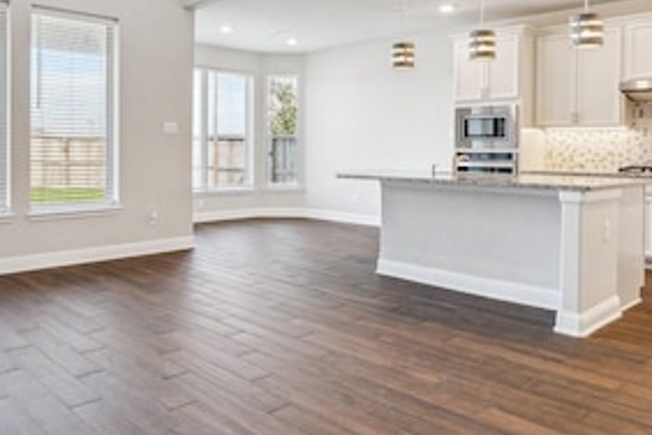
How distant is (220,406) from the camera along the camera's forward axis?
8.82 feet

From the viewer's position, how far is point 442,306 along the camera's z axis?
4444 mm

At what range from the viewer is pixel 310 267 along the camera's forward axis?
18.8 ft

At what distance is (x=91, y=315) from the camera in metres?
3.91

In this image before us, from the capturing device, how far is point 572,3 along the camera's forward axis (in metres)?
6.45

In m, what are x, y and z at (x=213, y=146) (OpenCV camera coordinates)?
(-1.81, -1.14, 8.96)

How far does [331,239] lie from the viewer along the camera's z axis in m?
7.47

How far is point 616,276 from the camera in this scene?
441cm

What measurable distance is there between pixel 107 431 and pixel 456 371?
5.78 feet

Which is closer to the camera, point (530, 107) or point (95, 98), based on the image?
point (95, 98)

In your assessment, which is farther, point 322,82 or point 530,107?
point 322,82

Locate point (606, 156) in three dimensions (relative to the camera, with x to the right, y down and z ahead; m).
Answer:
(3.05, -0.73, 6.85)

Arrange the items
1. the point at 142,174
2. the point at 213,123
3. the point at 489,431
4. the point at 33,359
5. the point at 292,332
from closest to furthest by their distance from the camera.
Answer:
the point at 489,431 < the point at 33,359 < the point at 292,332 < the point at 142,174 < the point at 213,123

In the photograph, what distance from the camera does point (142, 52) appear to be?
5876 millimetres

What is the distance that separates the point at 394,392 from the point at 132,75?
173 inches

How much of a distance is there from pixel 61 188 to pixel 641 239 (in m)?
5.04

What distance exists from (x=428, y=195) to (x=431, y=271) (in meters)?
0.63

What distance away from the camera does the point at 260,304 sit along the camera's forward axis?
4.34 metres

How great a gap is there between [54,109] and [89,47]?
2.44 ft

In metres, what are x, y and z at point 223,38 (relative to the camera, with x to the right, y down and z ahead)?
(-1.52, -2.61, 8.07)

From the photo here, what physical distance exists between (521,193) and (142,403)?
299 centimetres

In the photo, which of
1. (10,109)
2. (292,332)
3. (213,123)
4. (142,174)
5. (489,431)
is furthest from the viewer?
(213,123)

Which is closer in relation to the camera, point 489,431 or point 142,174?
point 489,431
